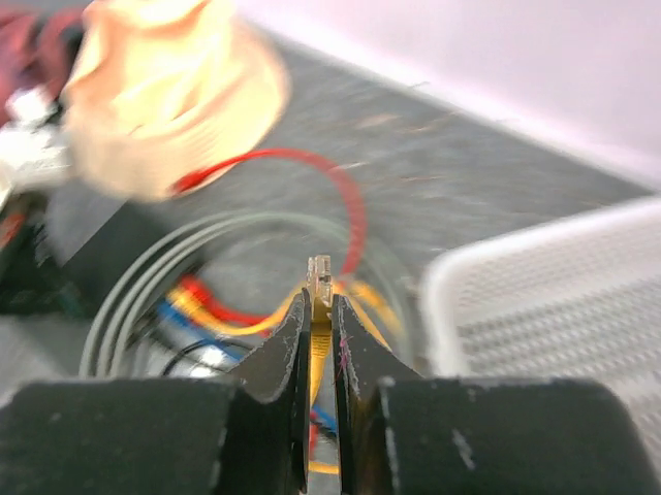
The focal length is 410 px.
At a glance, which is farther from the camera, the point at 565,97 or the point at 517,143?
the point at 517,143

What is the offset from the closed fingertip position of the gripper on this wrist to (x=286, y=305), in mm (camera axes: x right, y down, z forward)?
(-39, 35, 244)

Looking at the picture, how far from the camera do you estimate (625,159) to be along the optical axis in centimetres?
40.8

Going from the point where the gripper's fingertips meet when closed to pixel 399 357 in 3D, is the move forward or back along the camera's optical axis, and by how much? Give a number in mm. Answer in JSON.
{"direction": "forward", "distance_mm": 224}

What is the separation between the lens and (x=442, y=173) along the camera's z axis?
0.428 metres

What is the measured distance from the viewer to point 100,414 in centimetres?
3.2

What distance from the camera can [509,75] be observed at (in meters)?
0.397

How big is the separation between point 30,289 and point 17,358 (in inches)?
4.66

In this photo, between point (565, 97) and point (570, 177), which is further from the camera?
point (570, 177)

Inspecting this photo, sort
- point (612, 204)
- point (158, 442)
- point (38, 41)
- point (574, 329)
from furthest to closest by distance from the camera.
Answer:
1. point (38, 41)
2. point (612, 204)
3. point (574, 329)
4. point (158, 442)

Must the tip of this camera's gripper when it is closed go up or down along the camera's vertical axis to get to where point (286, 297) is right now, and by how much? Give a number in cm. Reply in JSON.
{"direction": "down", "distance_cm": 2.7}

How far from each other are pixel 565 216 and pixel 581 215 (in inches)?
0.66

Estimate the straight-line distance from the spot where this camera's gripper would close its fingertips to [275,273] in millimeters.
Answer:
260

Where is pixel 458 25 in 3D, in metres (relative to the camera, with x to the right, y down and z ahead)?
(0.122, -0.211, 0.378)

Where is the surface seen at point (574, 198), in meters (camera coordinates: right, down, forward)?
(0.253, -0.051, 0.411)

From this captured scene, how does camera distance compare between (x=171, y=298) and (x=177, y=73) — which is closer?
(x=171, y=298)

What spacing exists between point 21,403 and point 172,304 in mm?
381

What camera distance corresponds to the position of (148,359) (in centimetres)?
38.4

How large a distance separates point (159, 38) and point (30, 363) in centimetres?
37.2

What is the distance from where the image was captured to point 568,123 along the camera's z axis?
410 mm

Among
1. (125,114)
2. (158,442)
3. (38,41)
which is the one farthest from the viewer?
(38,41)

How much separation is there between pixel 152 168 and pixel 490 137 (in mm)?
364

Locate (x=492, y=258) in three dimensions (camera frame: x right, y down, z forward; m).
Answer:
(0.121, 0.007, 0.299)

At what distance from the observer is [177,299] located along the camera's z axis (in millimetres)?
387

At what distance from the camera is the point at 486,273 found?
319 mm

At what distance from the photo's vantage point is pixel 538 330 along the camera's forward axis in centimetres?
36.9

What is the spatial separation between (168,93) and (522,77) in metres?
0.364
